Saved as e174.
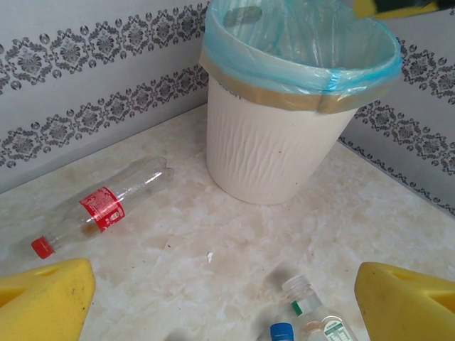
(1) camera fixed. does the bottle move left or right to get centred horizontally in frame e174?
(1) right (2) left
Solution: 1
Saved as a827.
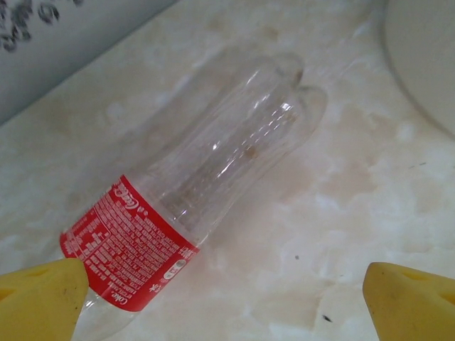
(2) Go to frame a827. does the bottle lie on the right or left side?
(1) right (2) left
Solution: 2
